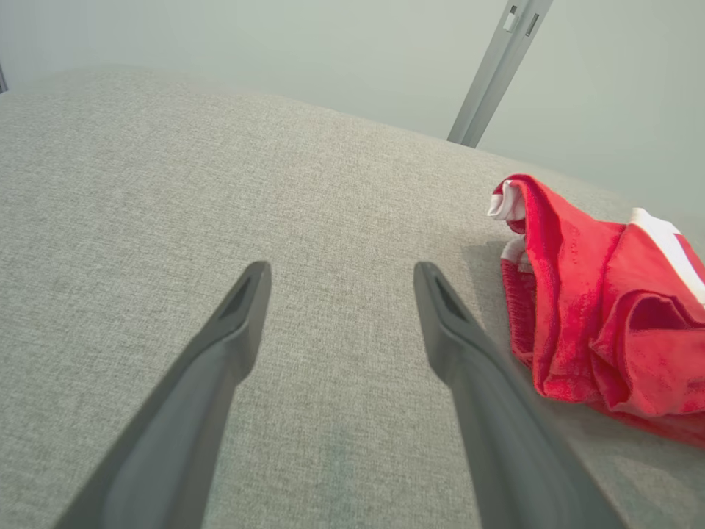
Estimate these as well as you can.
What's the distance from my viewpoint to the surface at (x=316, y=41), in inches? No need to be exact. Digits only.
24
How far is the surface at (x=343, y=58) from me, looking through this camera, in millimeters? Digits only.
616
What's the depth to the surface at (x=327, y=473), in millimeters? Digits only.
143
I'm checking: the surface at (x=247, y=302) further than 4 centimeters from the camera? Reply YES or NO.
YES
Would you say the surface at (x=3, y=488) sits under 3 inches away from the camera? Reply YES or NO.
NO
